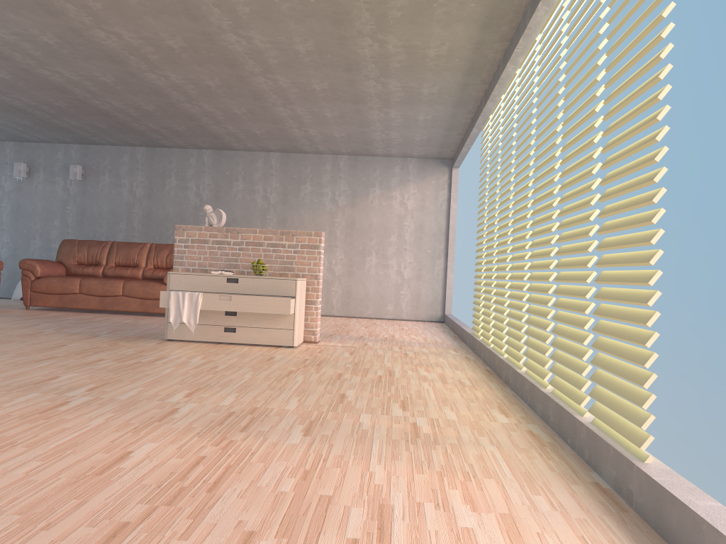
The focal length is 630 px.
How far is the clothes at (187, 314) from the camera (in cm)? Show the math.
Edges: (191, 292), (191, 332)
True span ≈ 34.0 cm
Span in pixels = 332 − 292 = 40 px
Depth = focal length × true span / span in pixels = 630 × 34.0 / 40 = 535.5 cm
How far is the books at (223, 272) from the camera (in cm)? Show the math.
Edges: (210, 271), (234, 273)
True span ≈ 22.0 cm
Span in pixels = √((234 − 210)² + (273 − 271)²) = 24 px
Depth = focal length × true span / span in pixels = 630 × 22.0 / 24 = 577.5 cm
